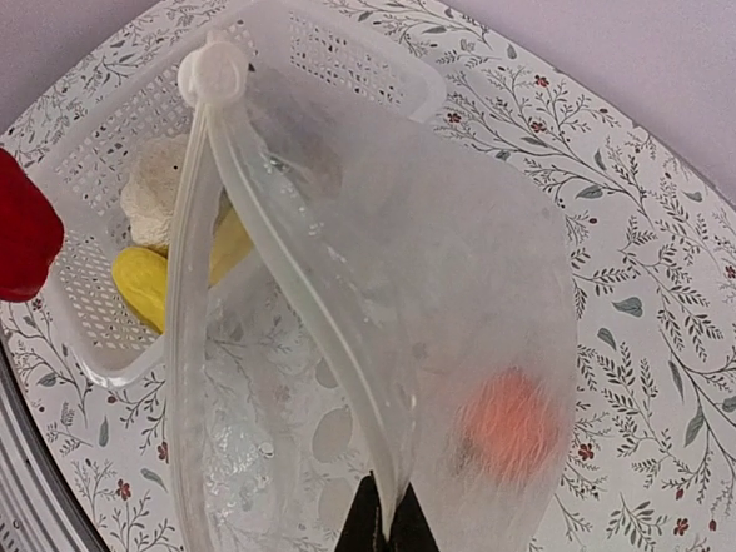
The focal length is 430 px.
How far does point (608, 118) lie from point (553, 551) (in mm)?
438

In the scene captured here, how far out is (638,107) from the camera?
1.307 ft

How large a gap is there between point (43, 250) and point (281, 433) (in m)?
0.22

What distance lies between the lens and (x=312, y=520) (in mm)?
289

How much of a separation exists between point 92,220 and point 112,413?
0.645 ft

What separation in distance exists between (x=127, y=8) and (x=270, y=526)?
32.36 inches

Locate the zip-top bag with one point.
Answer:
(478, 288)

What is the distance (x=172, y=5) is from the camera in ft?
1.86

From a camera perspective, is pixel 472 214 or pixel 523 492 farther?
pixel 472 214

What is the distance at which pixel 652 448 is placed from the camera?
28.4 cm

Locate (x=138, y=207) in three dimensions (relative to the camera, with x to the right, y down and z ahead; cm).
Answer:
(-20.4, -6.0, 33.8)

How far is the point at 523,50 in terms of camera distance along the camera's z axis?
17.68 inches

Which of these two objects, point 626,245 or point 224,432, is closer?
point 224,432

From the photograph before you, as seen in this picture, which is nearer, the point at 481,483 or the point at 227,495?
the point at 481,483

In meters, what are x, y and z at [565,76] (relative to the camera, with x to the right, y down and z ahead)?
(0.232, -0.236, 0.429)

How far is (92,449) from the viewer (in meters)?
0.33

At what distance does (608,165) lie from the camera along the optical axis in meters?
0.38

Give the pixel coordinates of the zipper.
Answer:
(188, 302)

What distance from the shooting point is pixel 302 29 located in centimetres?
38.1
